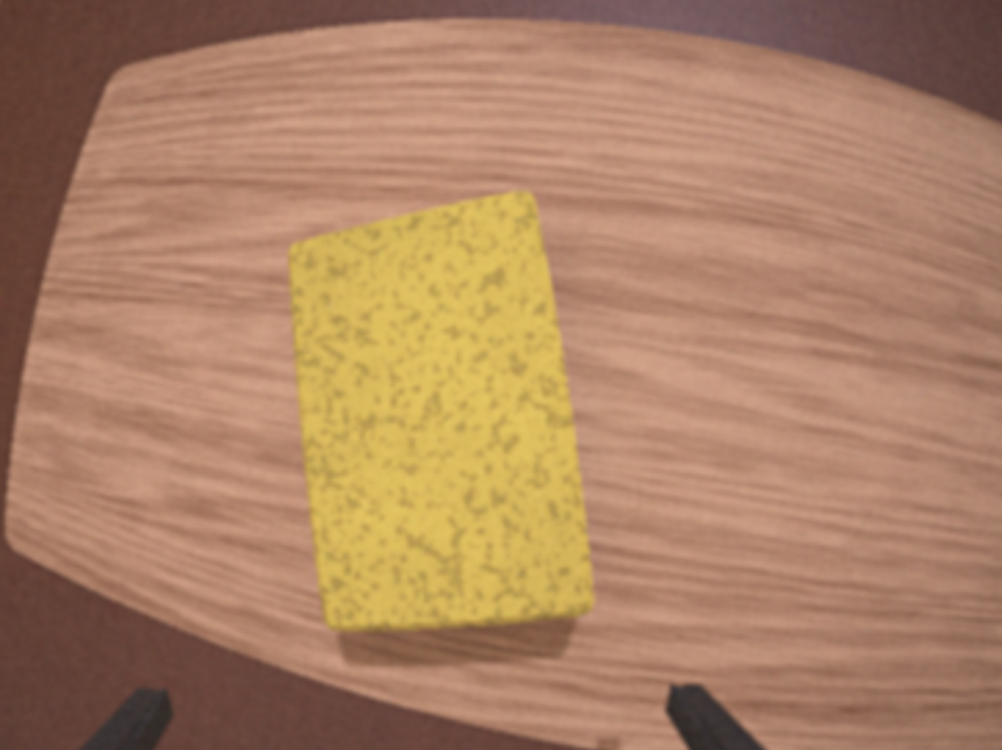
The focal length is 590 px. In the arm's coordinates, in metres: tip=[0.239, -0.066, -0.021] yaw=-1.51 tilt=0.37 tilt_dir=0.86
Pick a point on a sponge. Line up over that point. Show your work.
Sponge: pixel (438, 422)
Where the gripper would land: (478, 628)
Offset right in the picture ≈ -0.003 m
Offset up in the picture ≈ 0.058 m
Picture right, in the arm's axes = (cos(yaw), sin(yaw)) = (cos(-1.51), sin(-1.51)) = (0.061, -0.998)
Picture up, in the arm's axes = (-sin(yaw), cos(yaw)) = (0.998, 0.061)
Move = offset right × picture right + offset up × picture up = -0.003 × (0.061, -0.998) + 0.058 × (0.998, 0.061) = (0.058, 0.007) m
Target = tip + move = (0.239, -0.066) + (0.058, 0.007) = (0.297, -0.059) m
Length of the move = √(0.058² + 0.007²) = 0.058 m
Already lined up (within 0.02 m)? 0.058 ≥ 0.02, so no
